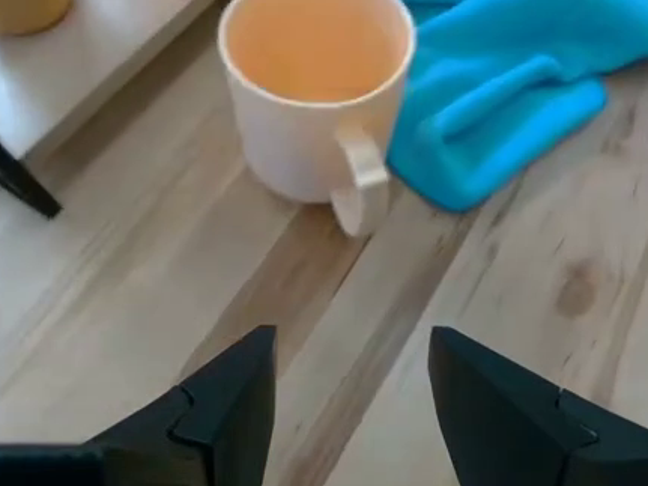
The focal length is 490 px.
[request] The blue cloth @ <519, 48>: how do the jaws need to move on all three axes to get there in inches? No need to be exact. Write numbers in words.
[reply] Five inches to the right, then three inches up, then ten inches forward
[request] How far am I from the mug @ <316, 45>, measured at the fingertips in inches? No need to be exact. Write numbers in words.
[reply] Eight inches
